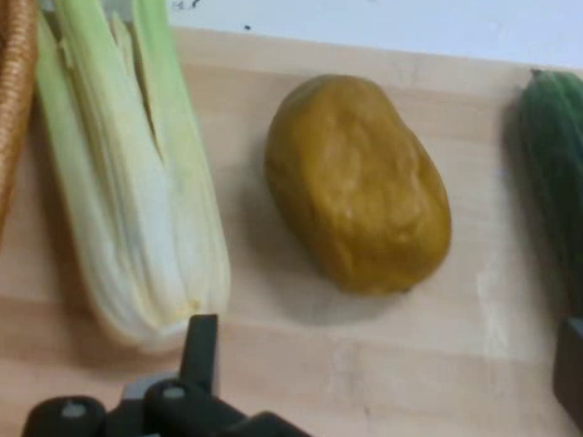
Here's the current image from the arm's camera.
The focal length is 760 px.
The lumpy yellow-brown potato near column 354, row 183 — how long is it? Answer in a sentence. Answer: I'd say 9.0 cm.
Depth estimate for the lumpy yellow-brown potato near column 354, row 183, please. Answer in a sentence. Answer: I'd estimate 28.4 cm.
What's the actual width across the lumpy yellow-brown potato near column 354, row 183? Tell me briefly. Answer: The lumpy yellow-brown potato near column 354, row 183: about 6.0 cm.
